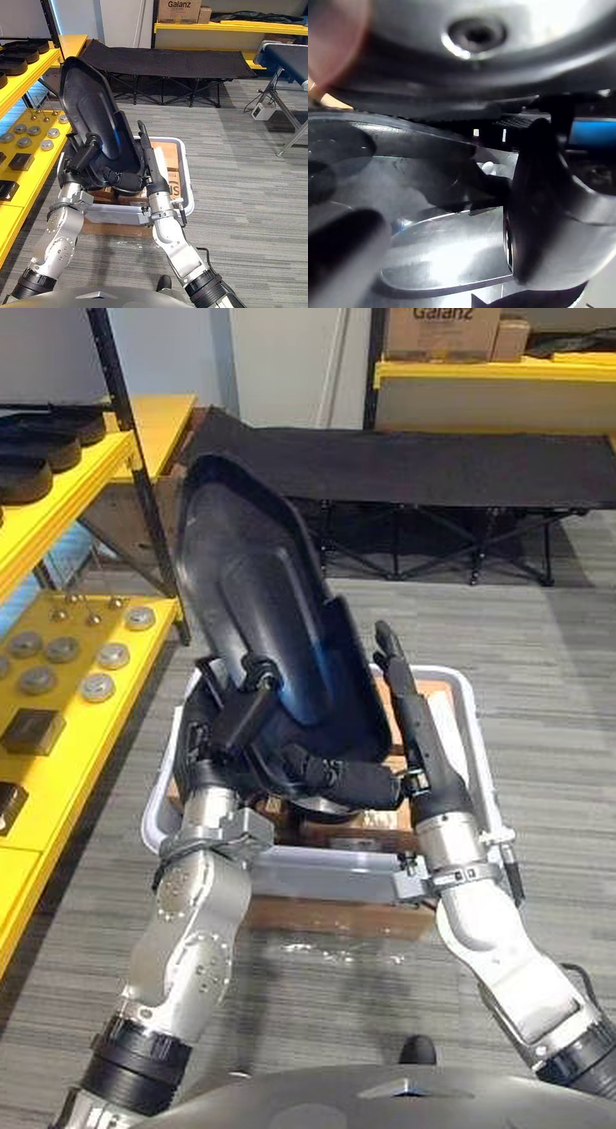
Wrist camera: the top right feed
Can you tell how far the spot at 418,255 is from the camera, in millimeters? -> About 117 mm.
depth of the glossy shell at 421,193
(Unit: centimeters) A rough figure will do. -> About 10 cm.
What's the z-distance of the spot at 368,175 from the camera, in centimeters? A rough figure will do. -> About 9 cm.
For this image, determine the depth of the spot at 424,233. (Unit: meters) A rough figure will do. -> About 0.11 m.
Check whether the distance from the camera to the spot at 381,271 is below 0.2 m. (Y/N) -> Y.
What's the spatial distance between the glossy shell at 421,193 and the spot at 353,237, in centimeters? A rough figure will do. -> About 4 cm.
